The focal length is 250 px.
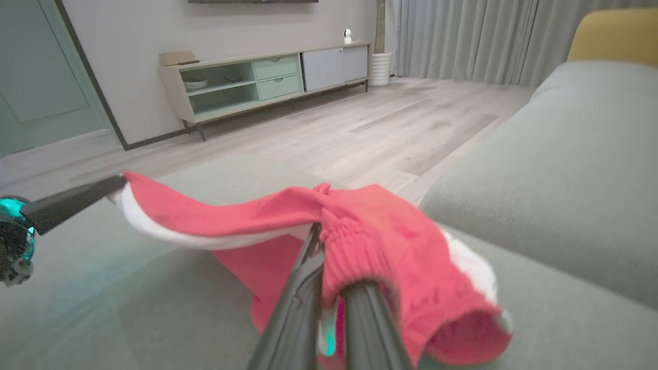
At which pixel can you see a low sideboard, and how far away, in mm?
[268, 77], 2024 mm

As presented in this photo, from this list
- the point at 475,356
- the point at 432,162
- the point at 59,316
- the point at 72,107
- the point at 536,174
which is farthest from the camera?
the point at 72,107

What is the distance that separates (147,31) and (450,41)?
311.6 centimetres

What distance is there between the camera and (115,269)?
28.6 cm

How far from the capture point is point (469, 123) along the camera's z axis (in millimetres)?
1759

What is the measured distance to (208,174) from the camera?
49.8cm

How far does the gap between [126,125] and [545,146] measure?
2318 mm

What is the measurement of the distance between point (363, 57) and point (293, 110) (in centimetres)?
99.6

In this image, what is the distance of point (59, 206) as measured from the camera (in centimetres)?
21.1

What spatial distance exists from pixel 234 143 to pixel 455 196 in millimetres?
1666

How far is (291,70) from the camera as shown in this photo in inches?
84.30

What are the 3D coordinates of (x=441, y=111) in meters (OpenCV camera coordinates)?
(0.901, -0.756, 2.031)

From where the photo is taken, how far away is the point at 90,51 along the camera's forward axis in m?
1.49

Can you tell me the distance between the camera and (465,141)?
1.48 m

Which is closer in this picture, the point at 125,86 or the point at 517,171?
the point at 517,171

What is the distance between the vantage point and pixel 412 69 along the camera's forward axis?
347.8 cm

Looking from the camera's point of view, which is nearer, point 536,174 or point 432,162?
point 536,174

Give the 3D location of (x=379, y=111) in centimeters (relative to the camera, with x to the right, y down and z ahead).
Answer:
(43.2, -81.2, 218.1)
